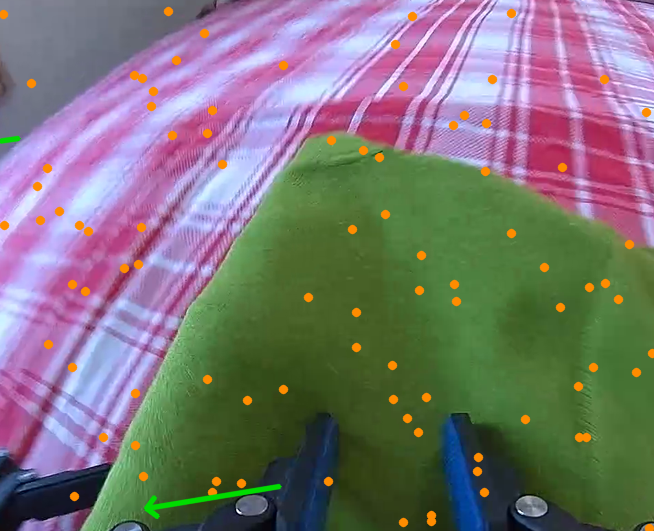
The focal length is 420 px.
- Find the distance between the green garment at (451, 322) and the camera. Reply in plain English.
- Roughly 5.2 inches from the viewpoint.
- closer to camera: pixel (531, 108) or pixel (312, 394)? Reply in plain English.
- Looks like pixel (312, 394).
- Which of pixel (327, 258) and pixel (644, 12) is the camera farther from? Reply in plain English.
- I'd go with pixel (644, 12).
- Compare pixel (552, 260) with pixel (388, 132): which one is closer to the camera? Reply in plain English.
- It looks like pixel (552, 260) is nearer.
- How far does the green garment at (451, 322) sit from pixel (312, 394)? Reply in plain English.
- Roughly 2.0 inches in a straight line.
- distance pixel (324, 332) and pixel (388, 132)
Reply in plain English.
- ~8.0 inches
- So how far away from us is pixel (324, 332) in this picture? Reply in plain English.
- Roughly 5.5 inches from the viewpoint.
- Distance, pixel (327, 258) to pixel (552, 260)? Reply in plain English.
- Just about 3.3 inches.
